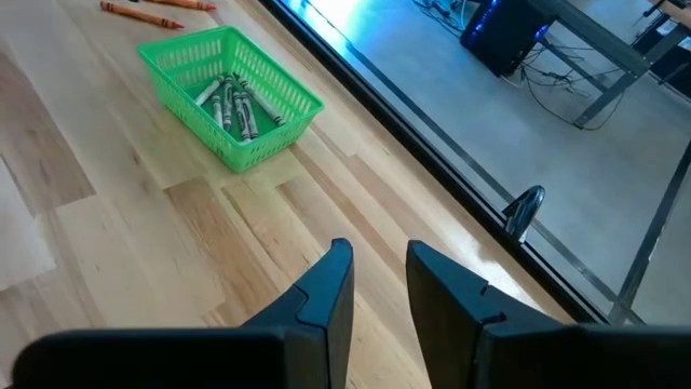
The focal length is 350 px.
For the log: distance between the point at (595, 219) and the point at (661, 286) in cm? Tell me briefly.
Just about 45 centimetres.

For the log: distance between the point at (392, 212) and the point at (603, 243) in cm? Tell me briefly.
Just about 205 centimetres.

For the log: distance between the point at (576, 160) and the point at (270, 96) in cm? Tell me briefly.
Just about 251 centimetres.

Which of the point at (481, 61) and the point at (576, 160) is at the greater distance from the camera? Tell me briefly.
The more distant is the point at (481, 61).

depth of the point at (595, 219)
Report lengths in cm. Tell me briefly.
Around 202 centimetres.

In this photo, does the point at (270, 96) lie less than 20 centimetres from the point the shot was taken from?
No

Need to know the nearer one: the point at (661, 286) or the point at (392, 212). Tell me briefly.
That's the point at (392, 212).

